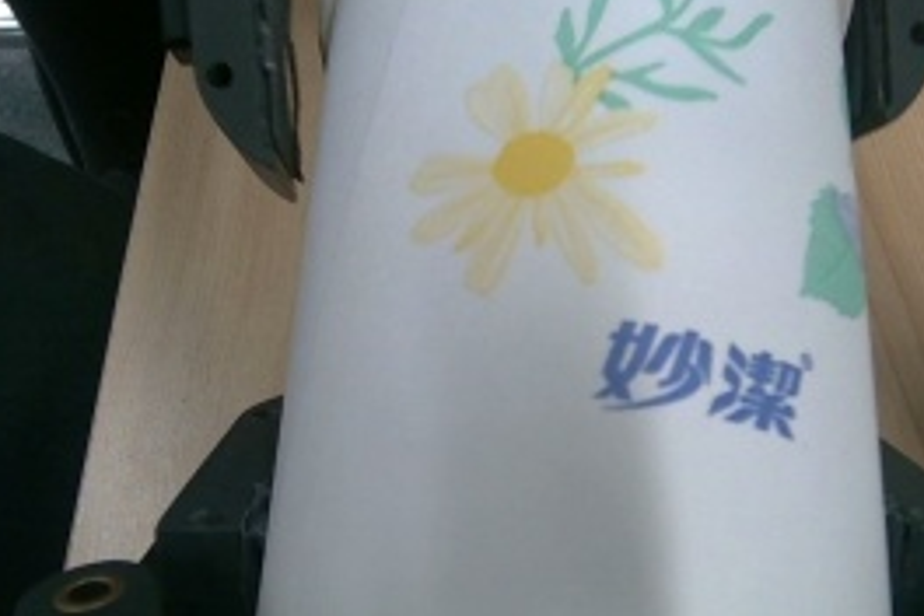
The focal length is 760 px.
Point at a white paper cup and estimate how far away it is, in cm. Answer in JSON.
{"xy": [575, 565], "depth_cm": 5.5}
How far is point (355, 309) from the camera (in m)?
0.064
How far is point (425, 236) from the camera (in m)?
0.062
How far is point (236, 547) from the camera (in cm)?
7.0
